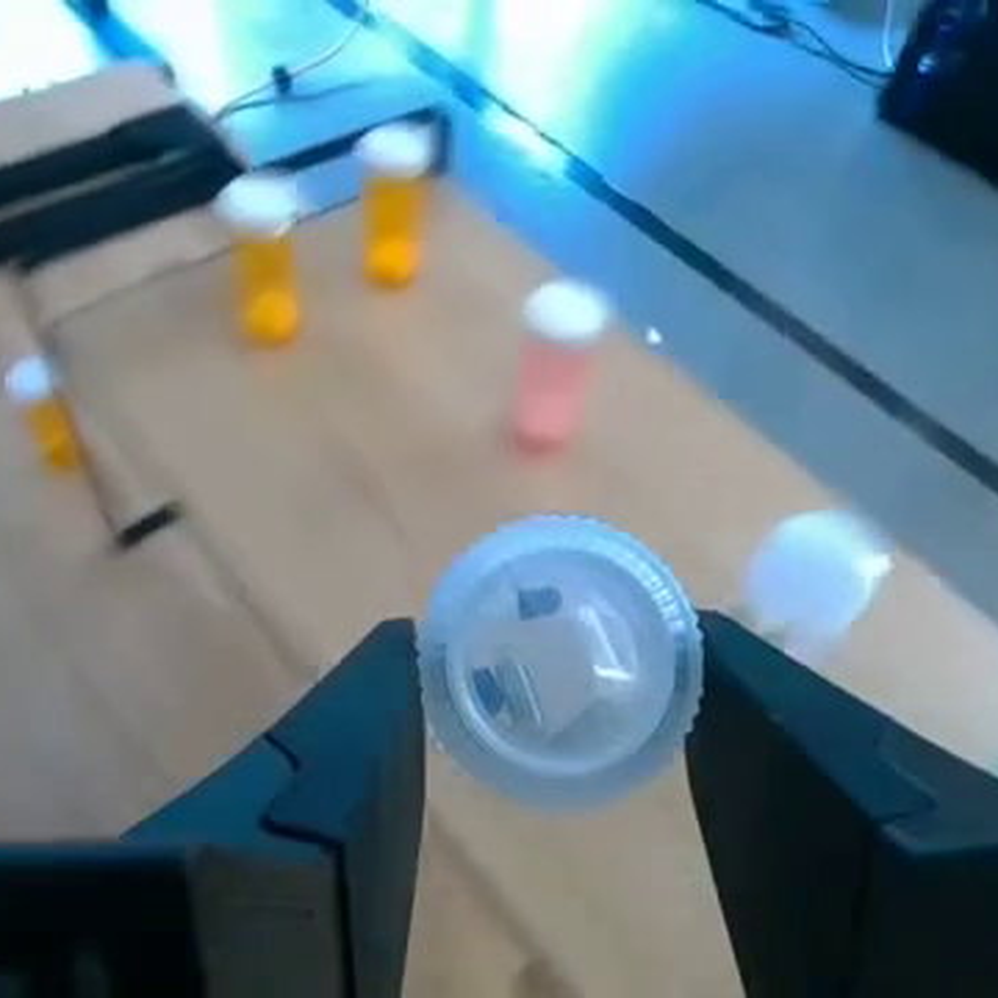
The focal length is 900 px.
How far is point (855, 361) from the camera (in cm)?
182.2
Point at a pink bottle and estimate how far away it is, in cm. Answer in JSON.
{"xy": [566, 306], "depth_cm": 29.5}
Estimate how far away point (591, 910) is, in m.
0.241
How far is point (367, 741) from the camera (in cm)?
7.4
